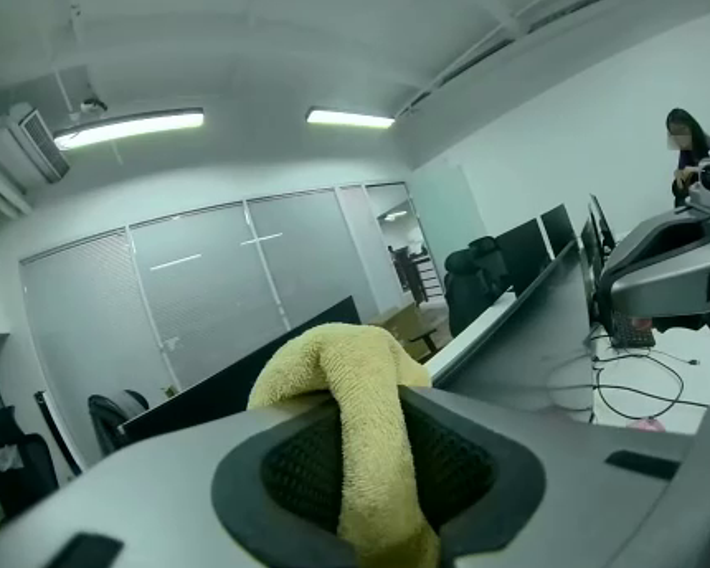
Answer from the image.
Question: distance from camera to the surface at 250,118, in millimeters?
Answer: 2507

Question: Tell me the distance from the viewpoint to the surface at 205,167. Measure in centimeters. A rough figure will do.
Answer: 223

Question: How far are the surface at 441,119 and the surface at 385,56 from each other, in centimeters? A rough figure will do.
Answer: 136

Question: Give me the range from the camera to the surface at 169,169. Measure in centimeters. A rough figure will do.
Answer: 202

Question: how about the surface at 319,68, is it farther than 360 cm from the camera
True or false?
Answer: false

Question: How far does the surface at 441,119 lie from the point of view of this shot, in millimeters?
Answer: 3265

